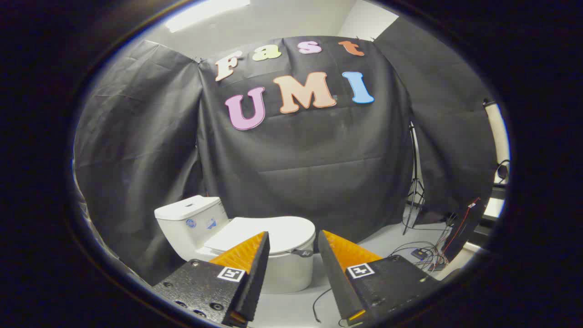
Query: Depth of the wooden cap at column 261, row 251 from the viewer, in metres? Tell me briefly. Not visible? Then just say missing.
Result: missing
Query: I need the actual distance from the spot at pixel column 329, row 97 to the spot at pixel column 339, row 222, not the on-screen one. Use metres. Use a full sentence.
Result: Measured in 3D, the distance from the spot at pixel column 329, row 97 to the spot at pixel column 339, row 222 is 0.924 meters.
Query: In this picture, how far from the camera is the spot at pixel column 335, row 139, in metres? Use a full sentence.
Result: The distance from the camera to the spot at pixel column 335, row 139 comes out to 0.828 meters.
